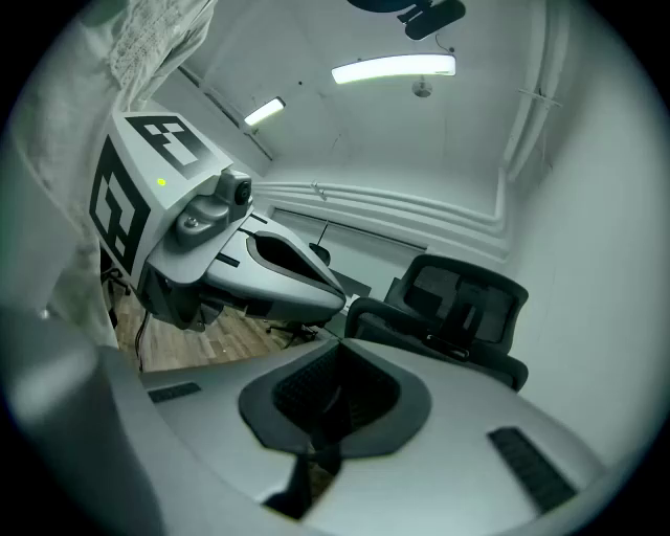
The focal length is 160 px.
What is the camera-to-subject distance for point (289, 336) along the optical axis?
173.8cm
